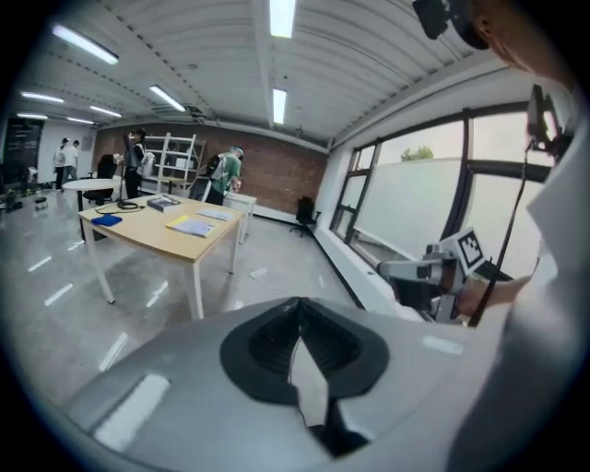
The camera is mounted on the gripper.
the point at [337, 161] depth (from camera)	3.26 meters.
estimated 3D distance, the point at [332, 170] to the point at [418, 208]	2.64 meters.
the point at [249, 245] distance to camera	2.27 meters.
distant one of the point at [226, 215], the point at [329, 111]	The point at [329, 111].
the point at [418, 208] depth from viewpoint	1.32 meters.
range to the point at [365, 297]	1.48 meters.
